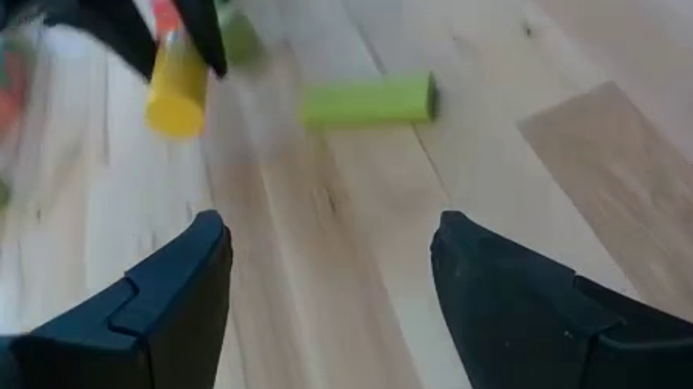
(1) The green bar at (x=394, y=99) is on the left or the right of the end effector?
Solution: Right
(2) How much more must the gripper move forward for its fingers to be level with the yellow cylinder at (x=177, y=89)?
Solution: Roughly 15.3 cm
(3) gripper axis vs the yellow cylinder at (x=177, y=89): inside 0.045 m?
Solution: No
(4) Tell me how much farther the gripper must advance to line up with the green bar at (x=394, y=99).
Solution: Roughly 15.9 cm
